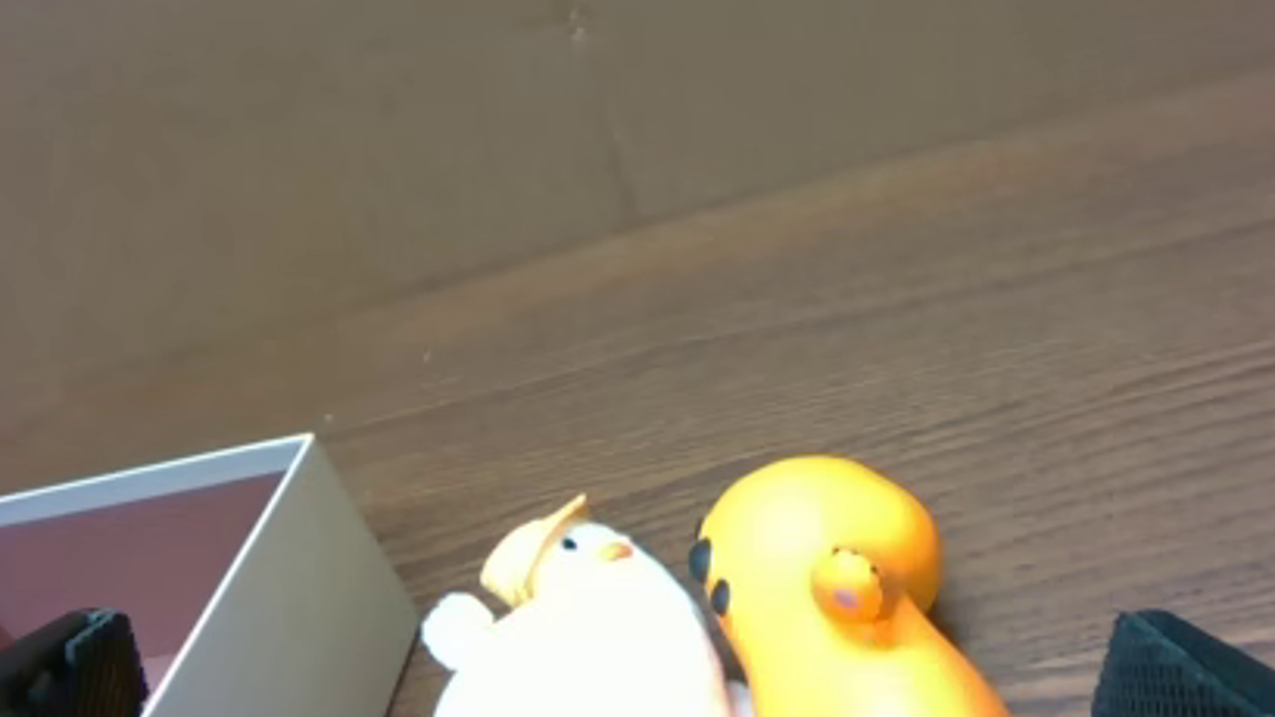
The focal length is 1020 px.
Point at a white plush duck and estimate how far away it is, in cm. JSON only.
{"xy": [584, 712], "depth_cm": 24.0}
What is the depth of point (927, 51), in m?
0.568
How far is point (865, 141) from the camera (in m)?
0.597
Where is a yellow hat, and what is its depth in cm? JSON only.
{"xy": [512, 562], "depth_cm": 32.4}
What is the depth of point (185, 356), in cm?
70.7
